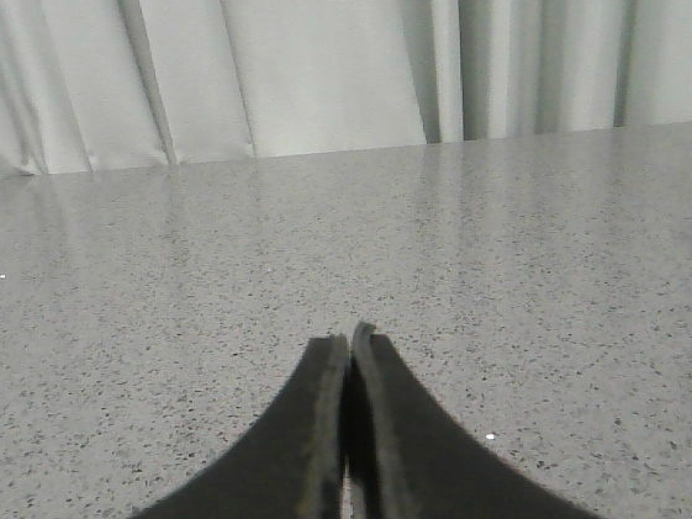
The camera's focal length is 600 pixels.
Give the depth of the point at (27, 423) relative to the camera.
Around 266 millimeters

the depth at the point at (434, 98)?
Around 680 millimeters

Identify whichever of the point at (281, 509) and the point at (338, 507) lies farther from the camera.
The point at (338, 507)

What distance separates the point at (296, 265) from the camera?
Around 399 millimeters

Depth reading at the point at (375, 440)?
Around 83 millimeters

